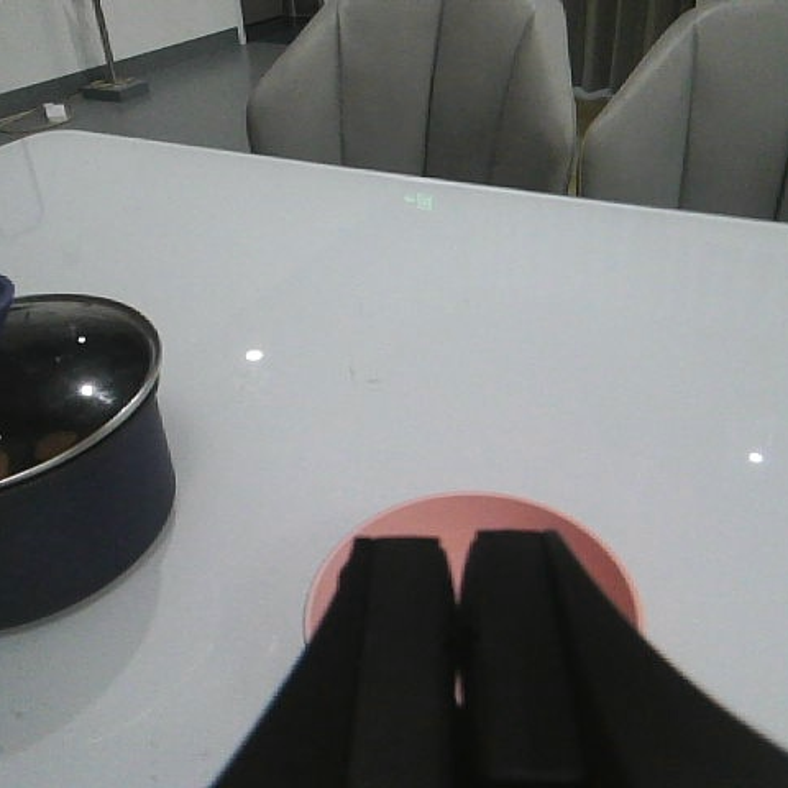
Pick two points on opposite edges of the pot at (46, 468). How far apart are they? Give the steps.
Real size ≈ 17.5 cm
Edges: (45, 296), (45, 614)
Size in pixels = 614 − 296 = 318 px
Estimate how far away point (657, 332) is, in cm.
62.0
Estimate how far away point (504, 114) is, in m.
1.104
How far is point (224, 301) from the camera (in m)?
0.675
